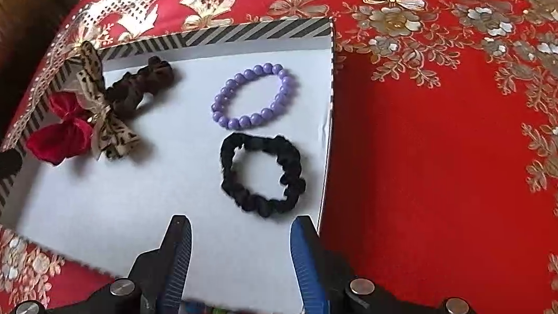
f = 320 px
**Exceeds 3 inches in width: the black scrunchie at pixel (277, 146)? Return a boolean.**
False

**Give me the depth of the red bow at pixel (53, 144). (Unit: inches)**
About 11.6 inches from the camera.

